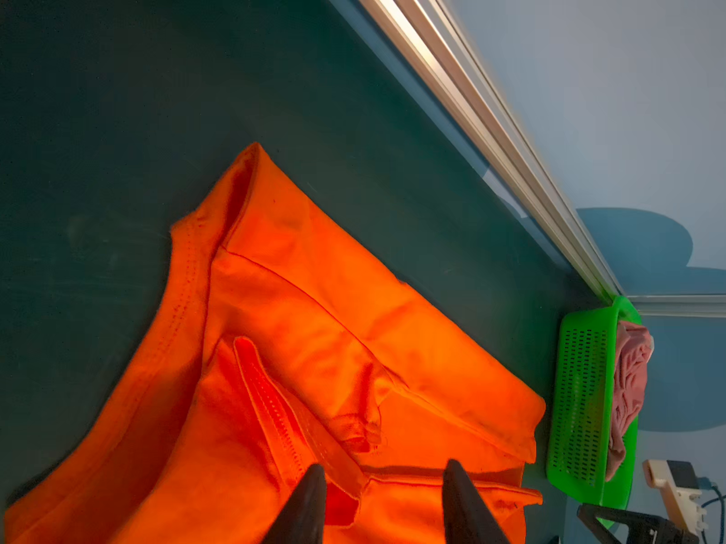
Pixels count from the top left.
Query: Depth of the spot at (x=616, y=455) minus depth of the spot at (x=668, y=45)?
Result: The distance from the camera to the spot at (x=616, y=455) exceeds that to the spot at (x=668, y=45) by 230 mm.
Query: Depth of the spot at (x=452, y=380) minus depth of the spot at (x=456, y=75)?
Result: The distance from the camera to the spot at (x=452, y=380) exceeds that to the spot at (x=456, y=75) by 118 mm.
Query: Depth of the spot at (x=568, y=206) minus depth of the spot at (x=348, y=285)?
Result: The distance from the camera to the spot at (x=568, y=206) exceeds that to the spot at (x=348, y=285) by 96 mm.
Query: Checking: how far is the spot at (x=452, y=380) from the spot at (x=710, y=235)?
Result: Going straight from the spot at (x=452, y=380) to the spot at (x=710, y=235) covers 426 mm.
